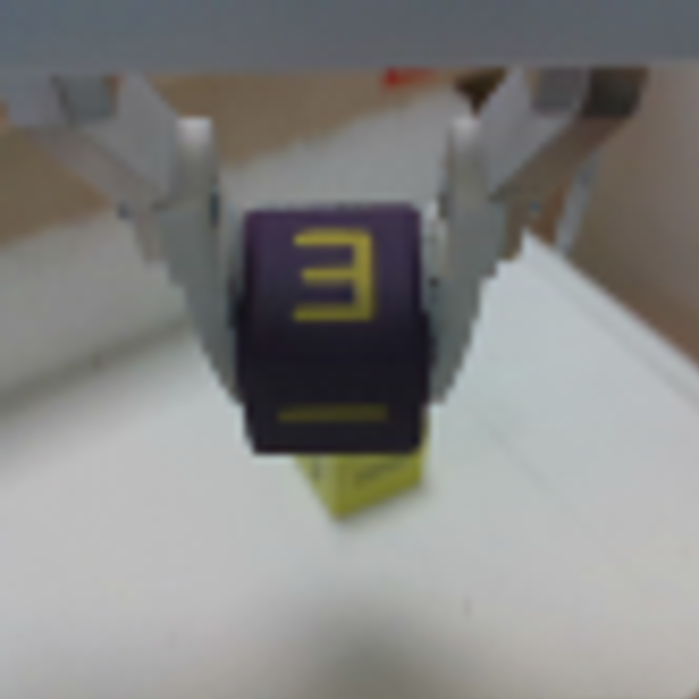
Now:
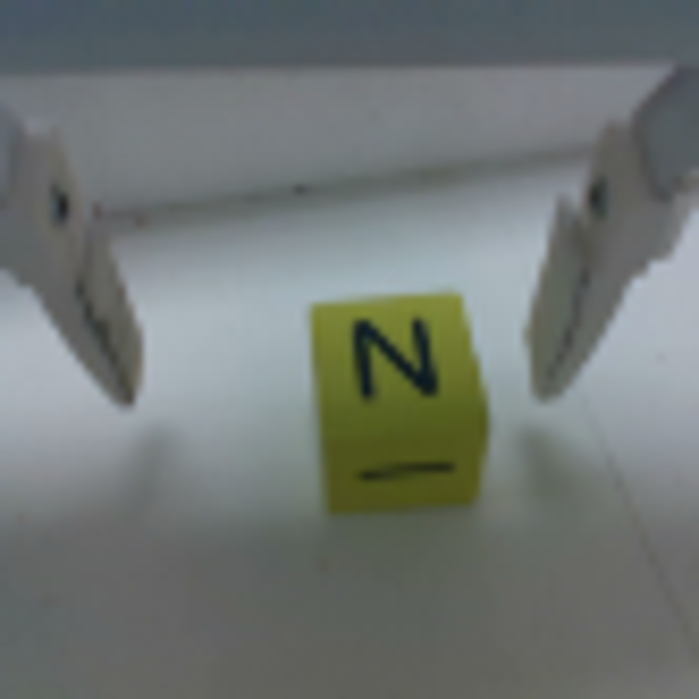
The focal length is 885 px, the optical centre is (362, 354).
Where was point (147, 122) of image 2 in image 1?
[101, 304]
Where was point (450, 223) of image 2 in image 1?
hidden
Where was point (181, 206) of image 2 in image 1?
[125, 360]
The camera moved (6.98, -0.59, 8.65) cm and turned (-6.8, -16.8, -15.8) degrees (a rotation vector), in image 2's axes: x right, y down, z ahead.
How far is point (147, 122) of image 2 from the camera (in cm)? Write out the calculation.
Same point in image 1: (101, 304)
Lens distortion: small
Without the rotation = (101, 304) rotated by (6.8, 16.8, 15.8) degrees = (400, 169)
Disparity in x = 400 - 147 = 253 px
Pixels from centre = 400 - 362 = 38 px
Depth = (focal length * move right - pixels from centre * move ahead) / disparity = (885 * 6.98 - 38 * 8.65) / 253 = (6177.3 - 328.7) / 253 = 5848.6 / 253 = 23.1 cm
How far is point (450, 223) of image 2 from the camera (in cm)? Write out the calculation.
Same point in image 1: hidden, so can't triangulate
Depth: about 25.4 cm
